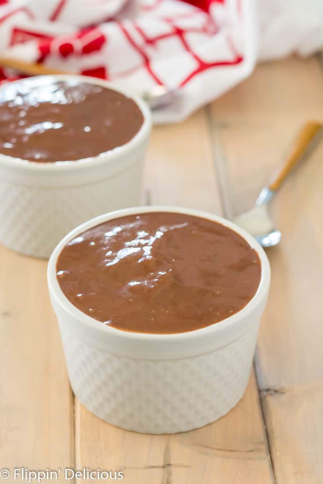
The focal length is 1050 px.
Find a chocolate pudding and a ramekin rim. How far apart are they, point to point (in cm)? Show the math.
Chocolate pudding: pixel (159, 273), depth ≈ 44.3 cm
Ramekin rim: pixel (159, 337), depth ≈ 41.4 cm
Difference across the image ≈ 2.4 cm
Depth difference = 44.3 − 41.4 = 2.9 cm
Distance = √(difference across the image² + depth difference²) = √(2.4² + 2.9²) = 3.8 cm
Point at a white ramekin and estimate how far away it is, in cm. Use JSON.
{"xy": [157, 359], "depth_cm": 42.0}
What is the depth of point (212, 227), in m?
0.479
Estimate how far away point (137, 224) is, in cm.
47.8
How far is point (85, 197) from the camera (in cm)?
53.5
